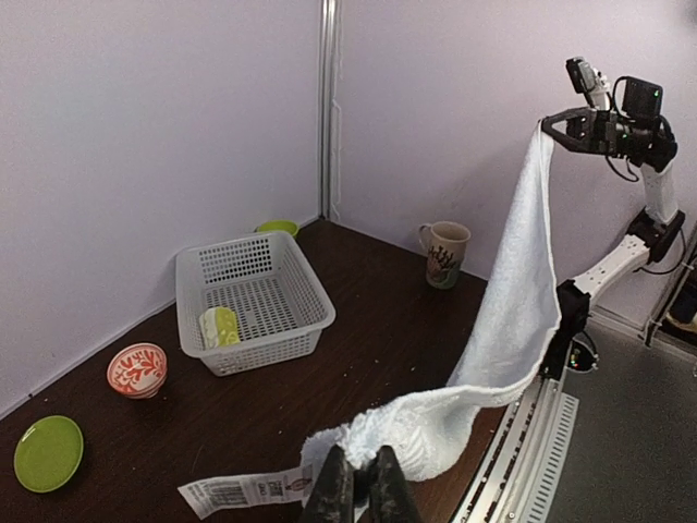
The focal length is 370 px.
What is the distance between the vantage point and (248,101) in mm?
787

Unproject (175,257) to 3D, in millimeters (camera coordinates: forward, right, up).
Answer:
(766, -414, 34)

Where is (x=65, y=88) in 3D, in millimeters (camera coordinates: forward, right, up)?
(433, -497, 313)

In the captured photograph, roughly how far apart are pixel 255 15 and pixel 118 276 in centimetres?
66.0

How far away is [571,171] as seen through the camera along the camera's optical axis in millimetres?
704

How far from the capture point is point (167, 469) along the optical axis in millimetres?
448

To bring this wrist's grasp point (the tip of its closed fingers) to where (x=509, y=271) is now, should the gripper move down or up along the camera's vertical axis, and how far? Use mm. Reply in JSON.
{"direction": "up", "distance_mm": 54}

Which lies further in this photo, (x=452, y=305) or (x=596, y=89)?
(x=452, y=305)

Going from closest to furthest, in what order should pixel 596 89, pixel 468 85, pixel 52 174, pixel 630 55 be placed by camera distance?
pixel 596 89, pixel 52 174, pixel 630 55, pixel 468 85

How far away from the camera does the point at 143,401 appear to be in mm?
541

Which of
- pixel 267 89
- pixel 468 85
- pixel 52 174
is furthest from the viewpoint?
pixel 267 89

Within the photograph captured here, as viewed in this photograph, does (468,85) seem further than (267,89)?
No

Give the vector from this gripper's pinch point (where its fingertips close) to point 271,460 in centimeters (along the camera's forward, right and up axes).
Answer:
(39.3, -12.9, -22.5)

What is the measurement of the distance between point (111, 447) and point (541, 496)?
0.677 meters

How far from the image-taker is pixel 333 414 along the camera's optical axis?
56.3 centimetres

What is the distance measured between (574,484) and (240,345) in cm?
57.2

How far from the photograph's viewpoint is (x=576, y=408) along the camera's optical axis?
560 millimetres

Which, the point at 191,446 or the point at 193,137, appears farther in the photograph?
the point at 193,137

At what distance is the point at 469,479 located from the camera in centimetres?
46.6

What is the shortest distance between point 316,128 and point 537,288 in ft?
2.792

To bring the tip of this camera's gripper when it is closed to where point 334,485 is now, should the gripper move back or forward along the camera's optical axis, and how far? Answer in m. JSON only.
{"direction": "back", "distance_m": 0.021}

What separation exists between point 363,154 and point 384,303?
1.526 ft

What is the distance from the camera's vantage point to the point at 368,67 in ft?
2.875

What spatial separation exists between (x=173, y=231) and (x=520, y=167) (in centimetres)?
80.6

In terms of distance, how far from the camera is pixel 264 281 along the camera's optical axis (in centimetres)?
83.9

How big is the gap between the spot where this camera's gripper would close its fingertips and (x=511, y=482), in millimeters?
503

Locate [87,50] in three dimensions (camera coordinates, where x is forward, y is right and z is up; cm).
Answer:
(43.5, -46.8, 38.5)
